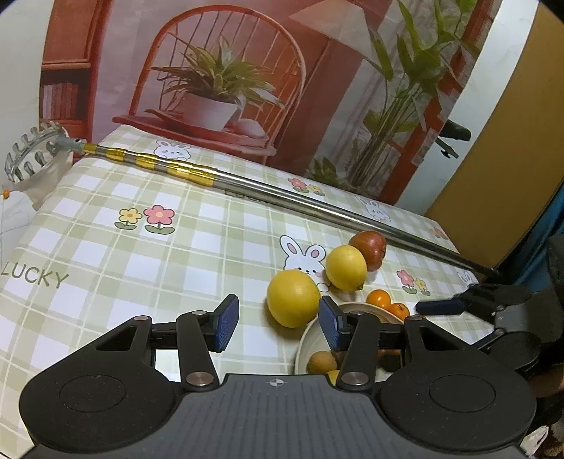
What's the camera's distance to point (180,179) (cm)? 38.3
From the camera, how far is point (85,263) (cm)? 21.6
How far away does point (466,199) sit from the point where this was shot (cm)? 66.2
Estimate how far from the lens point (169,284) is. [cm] 24.7
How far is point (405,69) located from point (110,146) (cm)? 76.5
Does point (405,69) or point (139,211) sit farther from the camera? point (405,69)
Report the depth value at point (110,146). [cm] 38.2
